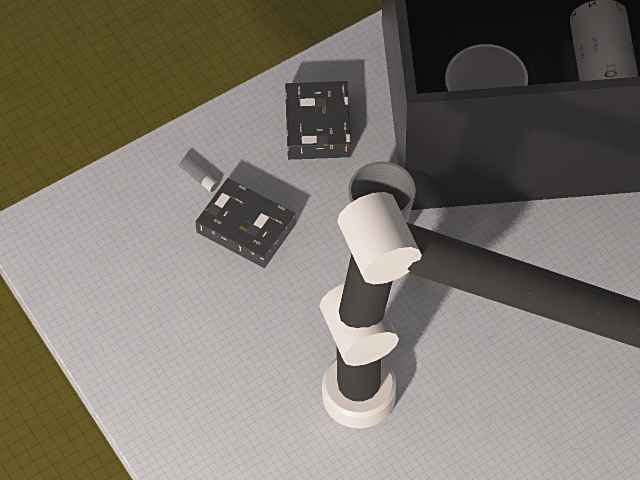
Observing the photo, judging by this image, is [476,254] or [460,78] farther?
[460,78]

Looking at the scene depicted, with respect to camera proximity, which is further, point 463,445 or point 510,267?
point 463,445

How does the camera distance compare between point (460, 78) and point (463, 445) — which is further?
point (460, 78)

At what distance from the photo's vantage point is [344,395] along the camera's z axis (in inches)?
96.61

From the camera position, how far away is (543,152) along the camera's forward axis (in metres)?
2.53

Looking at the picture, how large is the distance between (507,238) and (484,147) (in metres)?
0.13

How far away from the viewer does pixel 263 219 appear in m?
2.58

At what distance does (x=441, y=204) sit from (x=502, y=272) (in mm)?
368

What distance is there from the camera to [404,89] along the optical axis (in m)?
2.44

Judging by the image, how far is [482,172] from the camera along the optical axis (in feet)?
8.37

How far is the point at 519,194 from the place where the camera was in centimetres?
260.0

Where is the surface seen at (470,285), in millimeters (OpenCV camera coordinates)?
(145, 44, 2240)

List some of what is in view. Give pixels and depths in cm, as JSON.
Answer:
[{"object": "can", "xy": [602, 41], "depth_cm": 263.7}, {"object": "box", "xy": [317, 120], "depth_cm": 263.7}]

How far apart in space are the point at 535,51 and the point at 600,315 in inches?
20.12

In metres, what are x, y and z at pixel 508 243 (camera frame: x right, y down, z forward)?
(0.210, 0.004, 2.587)

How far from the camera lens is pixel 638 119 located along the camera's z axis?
248.3cm

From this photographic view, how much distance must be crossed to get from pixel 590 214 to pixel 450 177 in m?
0.17

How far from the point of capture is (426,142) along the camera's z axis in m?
2.49
